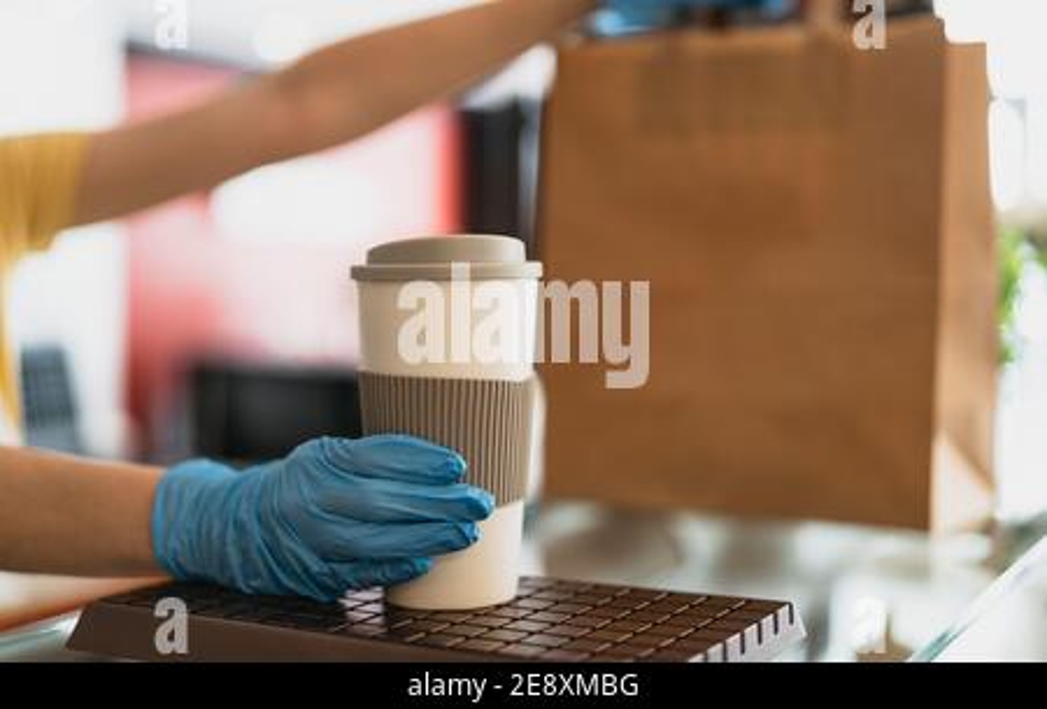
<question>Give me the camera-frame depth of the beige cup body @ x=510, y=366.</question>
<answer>roughly 90.9 cm</answer>
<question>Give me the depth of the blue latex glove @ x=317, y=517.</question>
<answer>roughly 92.1 cm</answer>
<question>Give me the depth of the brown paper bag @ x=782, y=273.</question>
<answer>roughly 125.2 cm</answer>
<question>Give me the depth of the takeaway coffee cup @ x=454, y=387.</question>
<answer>roughly 89.8 cm</answer>
